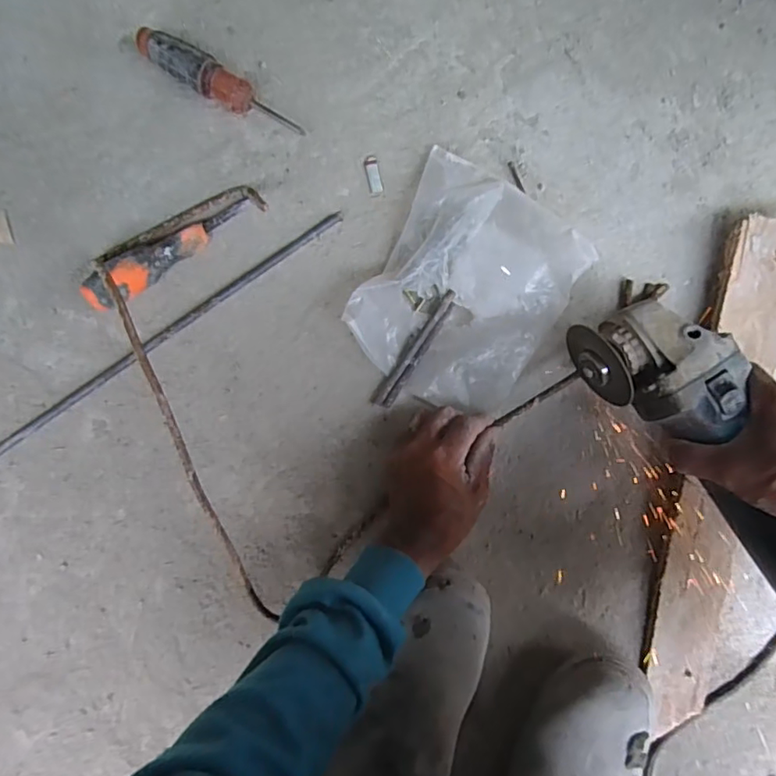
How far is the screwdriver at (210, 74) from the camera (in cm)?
47.2
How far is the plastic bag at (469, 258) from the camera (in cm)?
47.2
